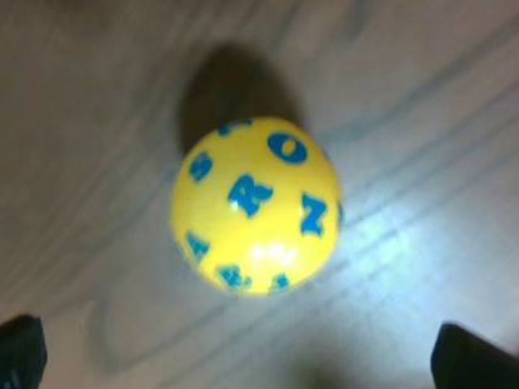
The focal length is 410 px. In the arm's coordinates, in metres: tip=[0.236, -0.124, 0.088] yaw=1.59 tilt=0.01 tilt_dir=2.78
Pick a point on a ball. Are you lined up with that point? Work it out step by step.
Ball: at (256, 191)
Spot straight below the gripper: (232, 260)
Offset right in the image: about 0.007 m
Offset up in the image: about 0.023 m
Image right, in the arm's axes = (cos(yaw), sin(yaw)) = (cos(1.59), sin(1.59)) = (-0.019, 1.000)
Image up, in the arm's axes = (-sin(yaw), cos(yaw)) = (-1.000, -0.019)
Move = offset right * image right + offset up * image up = 0.007 * (-0.019, 1.000) + 0.023 * (-1.000, -0.019) = (-0.023, 0.007) m
Goal = tip + move = (0.236, -0.124) + (-0.023, 0.007) = (0.213, -0.117) m
Length of the move = sqrt((-0.023)^2 + 0.007^2) = 0.024 m
Lined up (within 0.02 m)? 0.024 >= 0.02, so no
